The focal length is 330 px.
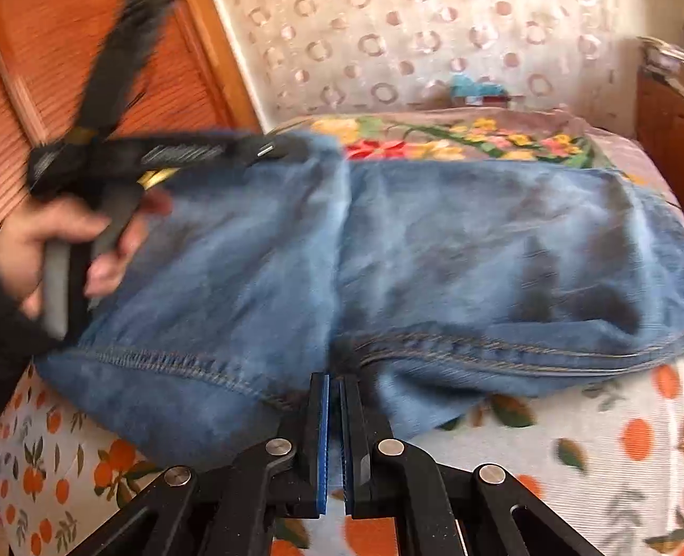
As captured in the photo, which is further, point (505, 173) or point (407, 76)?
point (407, 76)

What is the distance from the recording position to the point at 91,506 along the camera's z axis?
10.8 centimetres

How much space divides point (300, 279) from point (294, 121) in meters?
1.284

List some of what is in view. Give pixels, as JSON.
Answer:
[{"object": "orange-print sheet", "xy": [600, 448]}]

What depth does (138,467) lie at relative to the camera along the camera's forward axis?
12.5cm

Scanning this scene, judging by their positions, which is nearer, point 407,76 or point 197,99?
point 197,99

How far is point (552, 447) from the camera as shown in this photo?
94mm

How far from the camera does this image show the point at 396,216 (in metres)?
0.206

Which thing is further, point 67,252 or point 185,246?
point 185,246

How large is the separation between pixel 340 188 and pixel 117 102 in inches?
5.98

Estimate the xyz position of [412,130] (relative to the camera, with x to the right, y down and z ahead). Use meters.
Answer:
(0.231, -0.482, 0.966)

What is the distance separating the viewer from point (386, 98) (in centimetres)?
168.3

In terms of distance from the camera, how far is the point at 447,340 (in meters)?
0.110

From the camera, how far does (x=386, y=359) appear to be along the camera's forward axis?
0.112 m

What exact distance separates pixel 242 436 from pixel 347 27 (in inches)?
77.48

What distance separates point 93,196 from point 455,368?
0.178m

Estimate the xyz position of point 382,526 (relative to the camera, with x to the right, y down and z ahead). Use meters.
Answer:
(0.015, 0.087, 0.089)

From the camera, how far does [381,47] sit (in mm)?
1461
